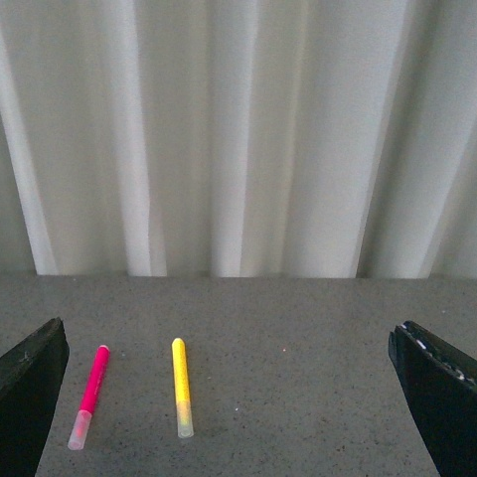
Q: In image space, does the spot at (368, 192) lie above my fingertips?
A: Yes
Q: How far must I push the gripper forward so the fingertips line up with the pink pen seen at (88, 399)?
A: 20.5 centimeters
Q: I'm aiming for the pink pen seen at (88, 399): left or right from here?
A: Left
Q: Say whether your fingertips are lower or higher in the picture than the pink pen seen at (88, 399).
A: Higher
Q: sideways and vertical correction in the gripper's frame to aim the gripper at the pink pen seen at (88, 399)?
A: Left by 11.7 centimeters, then down by 28.7 centimeters
